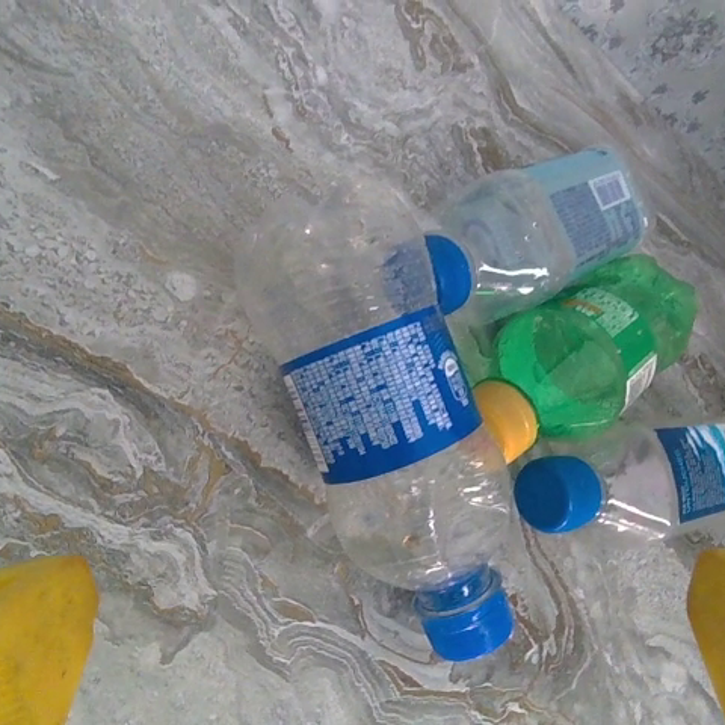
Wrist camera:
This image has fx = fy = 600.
Splitting the image with a vertical line between the blue cap seen at (x=559, y=491) and the blue-labelled bottle seen at (x=334, y=278), is the blue cap seen at (x=559, y=491) in the left or right part?
A) right B) left
=> A
If you're looking at the blue-labelled bottle seen at (x=334, y=278) in the image and want to look at the green bottle seen at (x=579, y=355) next, which way do you shift your gaze, left or right?
A) right B) left
=> A
If you pan a magnifier downward starting at the photo's top edge, which of the blue-labelled bottle seen at (x=334, y=278) or the blue cap seen at (x=559, y=491) does it pass over first?
A) the blue-labelled bottle B) the blue cap
=> A
If the green bottle seen at (x=579, y=355) switched sides relative to the gripper, would it end up on the camera's left?
A) yes B) no
=> A
